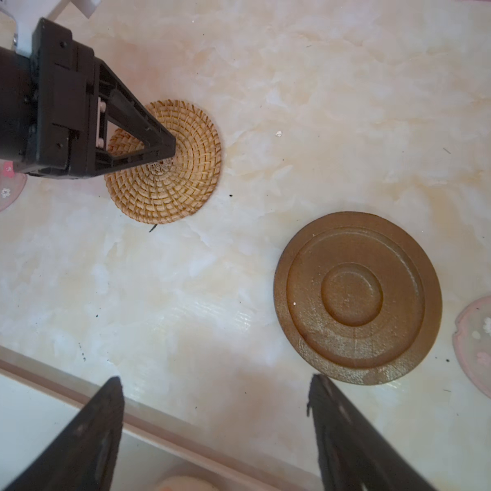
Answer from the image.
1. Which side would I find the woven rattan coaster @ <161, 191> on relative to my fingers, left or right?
The answer is left.
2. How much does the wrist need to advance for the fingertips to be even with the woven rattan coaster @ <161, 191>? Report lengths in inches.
Approx. 6.4 in.
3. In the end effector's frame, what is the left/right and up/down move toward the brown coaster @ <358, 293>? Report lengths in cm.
Move the gripper 10.1 cm to the right and 3.1 cm down.
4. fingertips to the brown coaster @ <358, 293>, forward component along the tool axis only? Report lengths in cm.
Looks like 9.6 cm.
